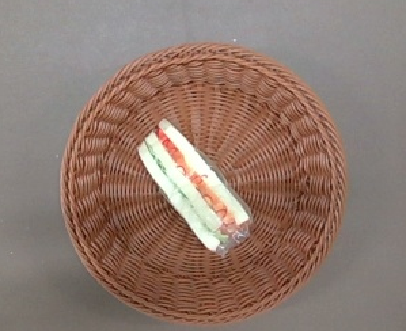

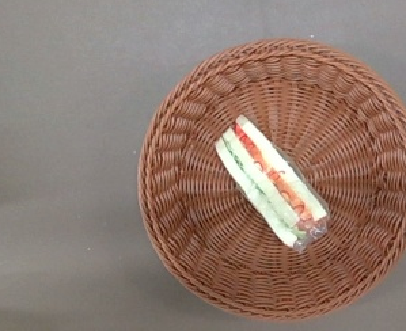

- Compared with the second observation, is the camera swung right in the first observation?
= yes
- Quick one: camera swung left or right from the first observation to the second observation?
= left
